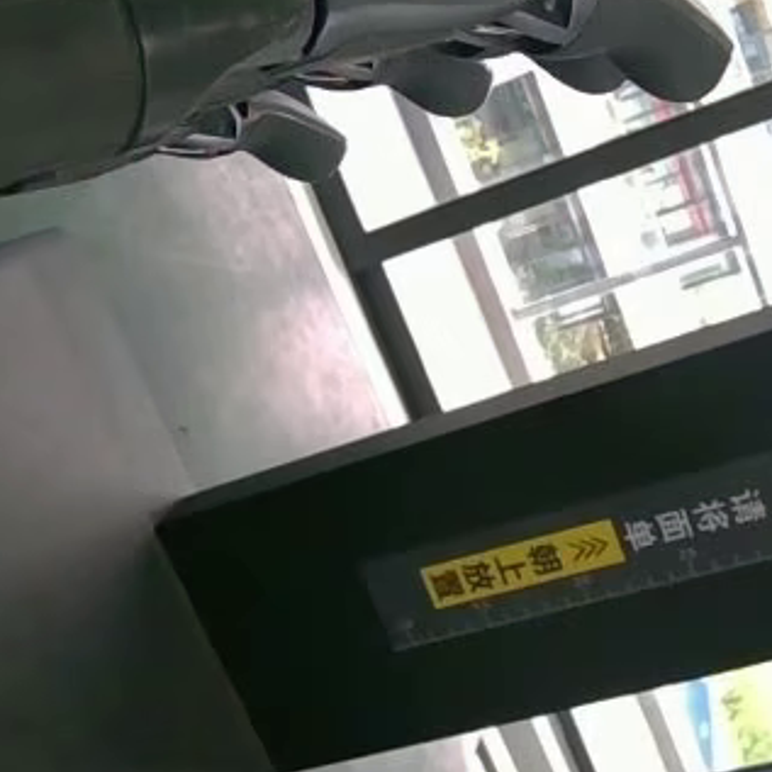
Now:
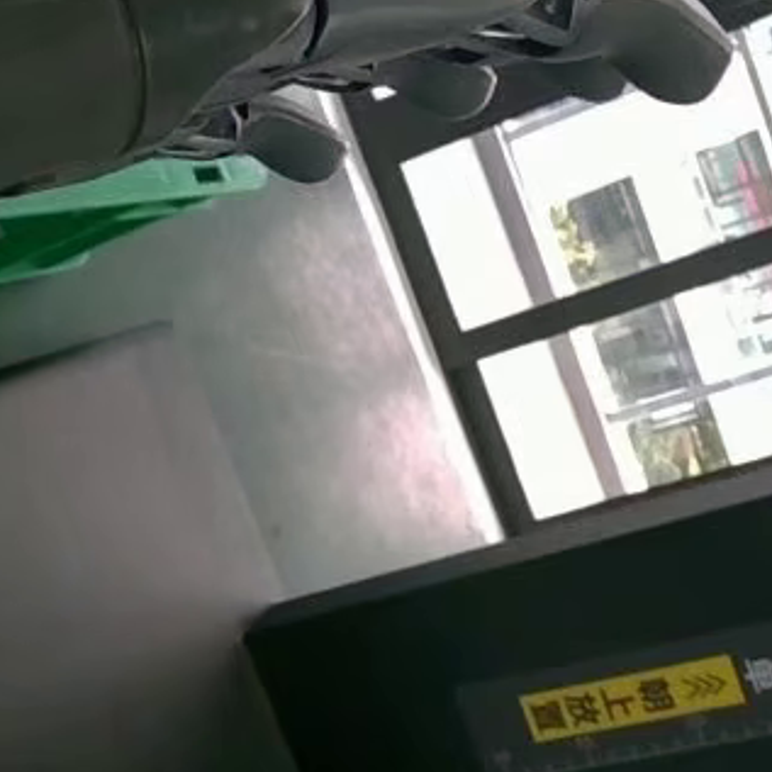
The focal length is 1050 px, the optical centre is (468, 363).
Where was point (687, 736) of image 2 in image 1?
[575, 594]
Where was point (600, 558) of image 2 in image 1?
[490, 436]
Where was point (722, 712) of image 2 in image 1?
[604, 571]
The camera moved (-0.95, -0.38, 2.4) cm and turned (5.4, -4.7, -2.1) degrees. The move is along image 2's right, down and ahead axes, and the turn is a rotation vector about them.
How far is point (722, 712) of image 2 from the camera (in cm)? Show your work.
In image 1: (604, 571)
Lens distortion: small
With the camera's turn undone = (604, 571) rotated by (-5.4, 4.7, 2.1) degrees = (687, 687)
Disparity in x = 687 - 722 = -35 px
Pixels from centre = 687 - 468 = 219 px
Depth = (focal length * move right - pixels from centre * move ahead) / disparity = (1050 * (-0.95) - 219 * 2.4) / (-35) = (-997.5 - 525.6) / (-35) = -1523.1 / (-35) = 43.5 cm
